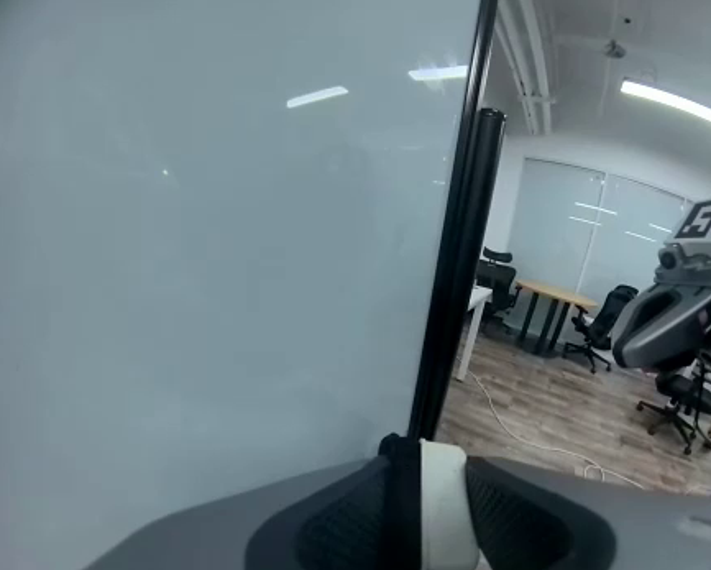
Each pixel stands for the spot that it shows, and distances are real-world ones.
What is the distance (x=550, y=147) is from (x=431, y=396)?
12.928 feet

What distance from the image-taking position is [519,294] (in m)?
2.806

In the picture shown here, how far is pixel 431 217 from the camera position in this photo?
0.119m

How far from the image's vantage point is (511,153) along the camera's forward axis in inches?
112.66

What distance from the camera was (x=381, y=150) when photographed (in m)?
0.080

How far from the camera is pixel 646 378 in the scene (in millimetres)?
1626

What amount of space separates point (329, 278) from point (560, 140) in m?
4.035

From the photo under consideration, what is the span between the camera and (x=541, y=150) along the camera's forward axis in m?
2.641

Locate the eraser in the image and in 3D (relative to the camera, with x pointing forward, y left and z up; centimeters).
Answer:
(445,514), at (6.7, -3.1, -9.0)

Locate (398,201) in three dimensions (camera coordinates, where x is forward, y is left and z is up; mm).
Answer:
(94, -15, 32)

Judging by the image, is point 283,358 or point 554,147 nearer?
point 283,358

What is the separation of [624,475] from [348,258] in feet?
6.760

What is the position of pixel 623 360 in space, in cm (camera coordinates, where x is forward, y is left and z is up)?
(12.0, -21.2, -5.1)

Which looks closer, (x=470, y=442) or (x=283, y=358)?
(x=283, y=358)

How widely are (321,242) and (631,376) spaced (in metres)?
3.821

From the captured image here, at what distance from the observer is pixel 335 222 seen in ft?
0.241

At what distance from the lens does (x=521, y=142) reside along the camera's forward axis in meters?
2.783

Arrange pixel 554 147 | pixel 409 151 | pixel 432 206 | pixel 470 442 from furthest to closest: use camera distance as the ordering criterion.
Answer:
pixel 554 147 > pixel 470 442 > pixel 432 206 > pixel 409 151
